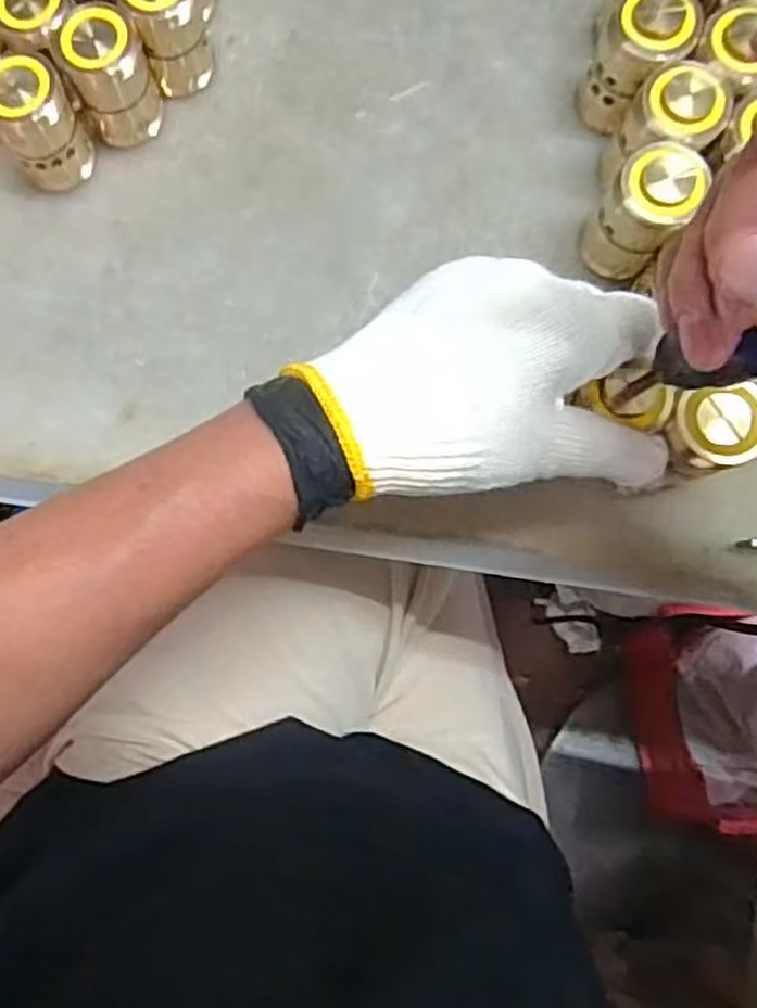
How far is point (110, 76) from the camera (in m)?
0.37
